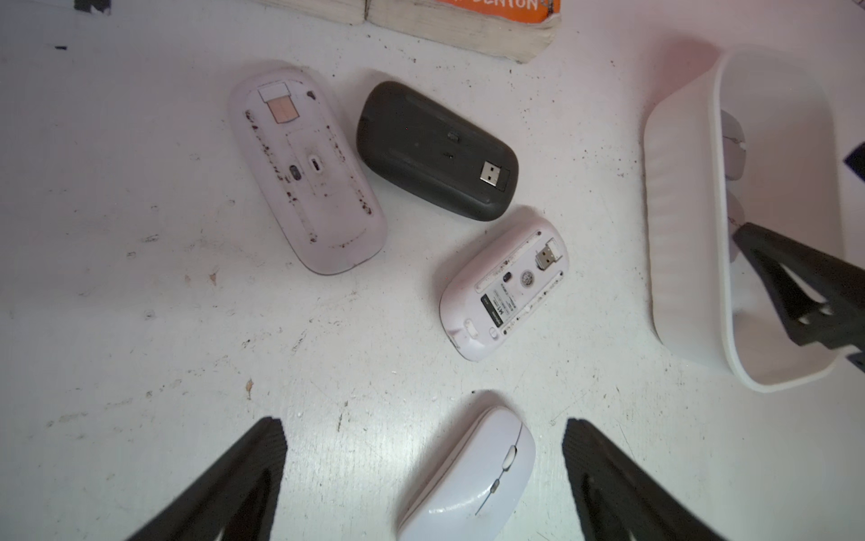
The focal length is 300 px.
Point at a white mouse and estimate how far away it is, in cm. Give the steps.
Position in the image: (464, 506)
Endpoints: (442, 466), (509, 516)
Size in the image = sqrt((509 - 442)^2 + (516 - 466)^2) = 84 px
Real size: about 5.6 cm
Distance = focal length * real size / size in the image = 300 * 5.6 / 84 = 20.0 cm
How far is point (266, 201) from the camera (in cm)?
18.3
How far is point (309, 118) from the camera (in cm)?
16.9
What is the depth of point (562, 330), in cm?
24.7
